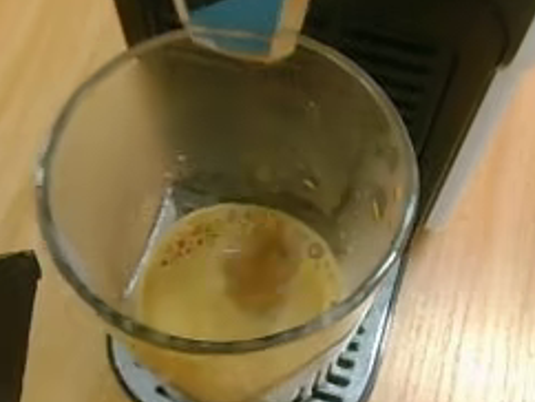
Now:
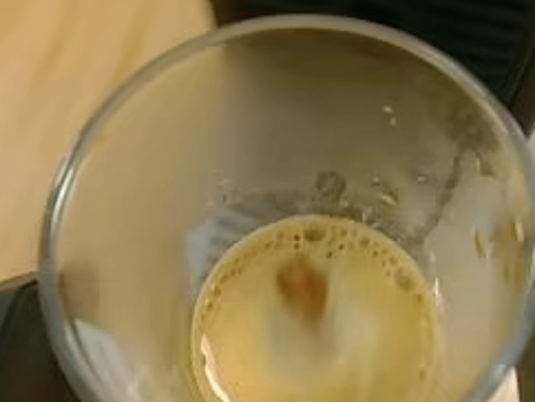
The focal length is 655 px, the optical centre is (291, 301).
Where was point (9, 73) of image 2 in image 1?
out of view
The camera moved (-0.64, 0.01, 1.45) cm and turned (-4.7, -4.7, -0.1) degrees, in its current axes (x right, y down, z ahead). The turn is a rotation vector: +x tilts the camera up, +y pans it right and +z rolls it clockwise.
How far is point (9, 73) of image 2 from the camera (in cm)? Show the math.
Same point in image 1: out of view, so can't triangulate
Depth: about 24.2 cm
